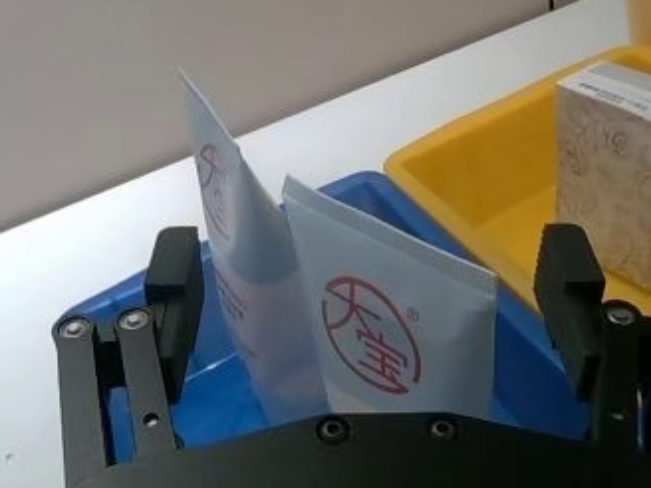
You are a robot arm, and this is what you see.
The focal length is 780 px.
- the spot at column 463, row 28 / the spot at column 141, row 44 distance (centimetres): 28
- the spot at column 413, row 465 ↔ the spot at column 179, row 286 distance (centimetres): 7
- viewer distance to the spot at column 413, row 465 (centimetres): 11
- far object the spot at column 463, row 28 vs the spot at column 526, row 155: spot at column 463, row 28
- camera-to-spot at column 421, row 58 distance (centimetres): 65
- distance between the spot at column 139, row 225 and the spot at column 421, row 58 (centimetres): 28
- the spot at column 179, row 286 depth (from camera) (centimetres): 16
